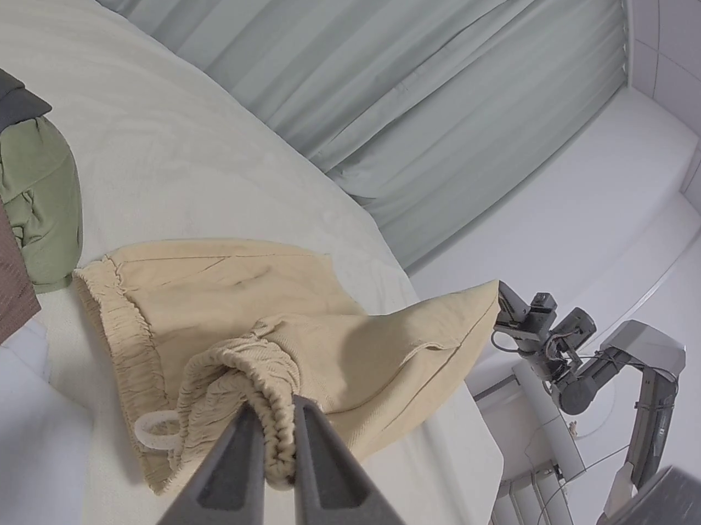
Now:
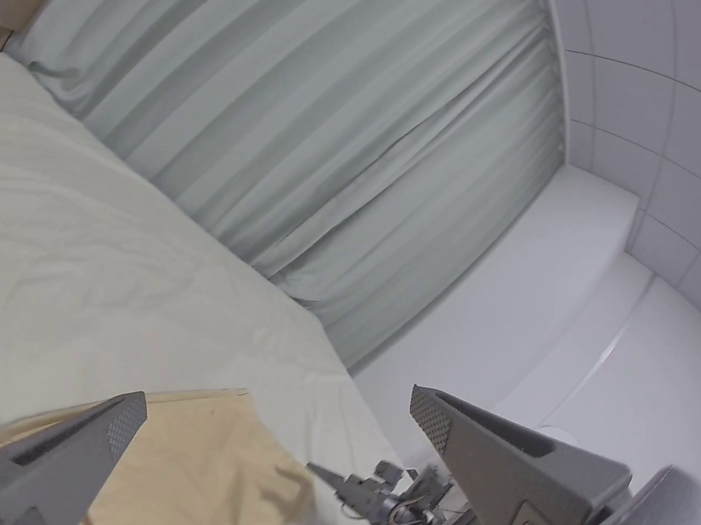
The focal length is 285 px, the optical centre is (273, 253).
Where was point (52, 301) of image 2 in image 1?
[143, 149]
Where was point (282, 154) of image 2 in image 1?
[340, 39]
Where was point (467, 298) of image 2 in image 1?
[522, 209]
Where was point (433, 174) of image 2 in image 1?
[496, 71]
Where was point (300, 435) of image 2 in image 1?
[375, 307]
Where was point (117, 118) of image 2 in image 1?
[163, 11]
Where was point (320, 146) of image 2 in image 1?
[380, 31]
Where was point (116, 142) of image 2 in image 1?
[164, 36]
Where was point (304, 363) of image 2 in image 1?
[368, 250]
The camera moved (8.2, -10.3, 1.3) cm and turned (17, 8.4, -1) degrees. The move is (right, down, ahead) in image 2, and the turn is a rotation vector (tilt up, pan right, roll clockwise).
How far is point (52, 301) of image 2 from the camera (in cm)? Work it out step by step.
Match in image 1: (143, 149)
Lens distortion: too large to triangulate
Estimated depth ≈ 32.5 cm
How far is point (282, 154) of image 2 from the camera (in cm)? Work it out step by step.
Match in image 1: (340, 39)
Lens distortion: too large to triangulate
Estimated depth ≈ 115.6 cm
